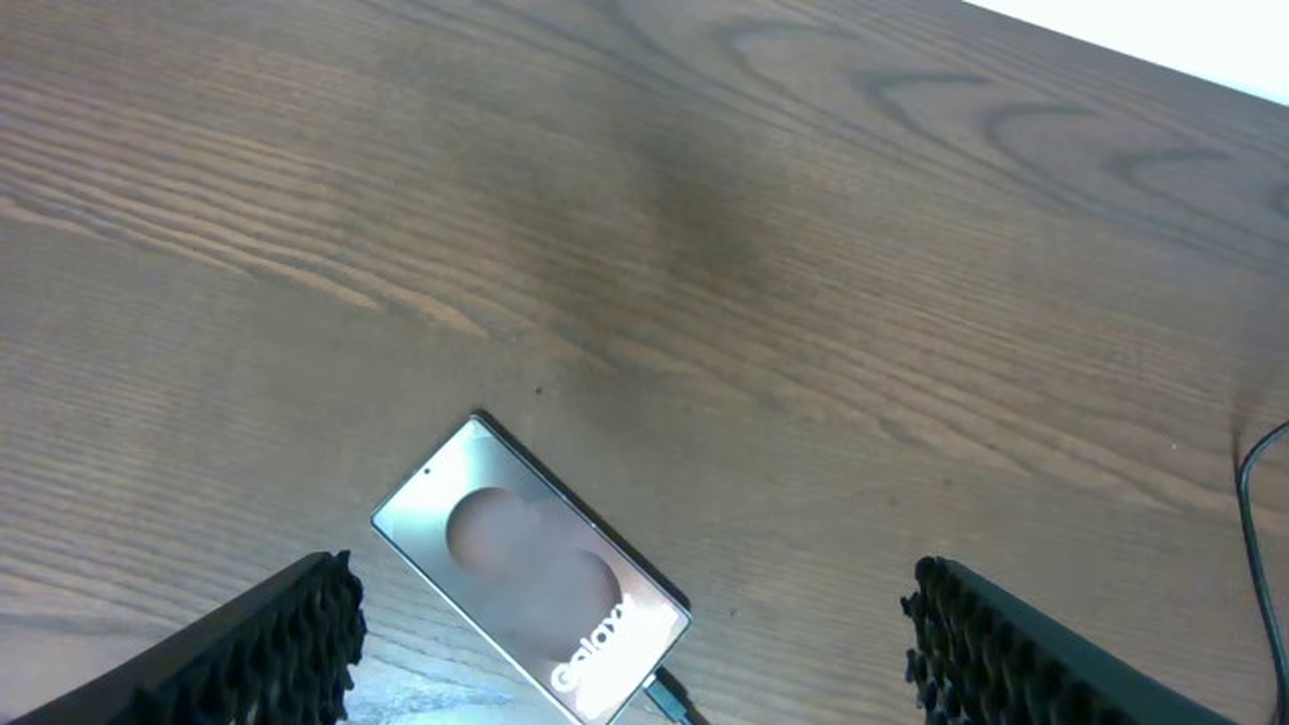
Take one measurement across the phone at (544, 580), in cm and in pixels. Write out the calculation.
Actual size ≈ 16.0 cm
Endpoints: (424, 465), (645, 677)
Size in the image = sqrt((645 - 424)^2 + (677 - 465)^2) = 306 px
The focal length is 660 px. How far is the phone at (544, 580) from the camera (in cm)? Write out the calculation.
Depth = focal length * actual size / size in the image = 660 * 16.0 / 306 = 34.5 cm
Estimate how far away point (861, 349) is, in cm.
41.2
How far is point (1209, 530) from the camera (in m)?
0.419
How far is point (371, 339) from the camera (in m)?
0.365
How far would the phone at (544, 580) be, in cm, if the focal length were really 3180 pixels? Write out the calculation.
Depth = focal length * actual size / size in the image = 3180 * 16.0 / 306 = 166.3 cm
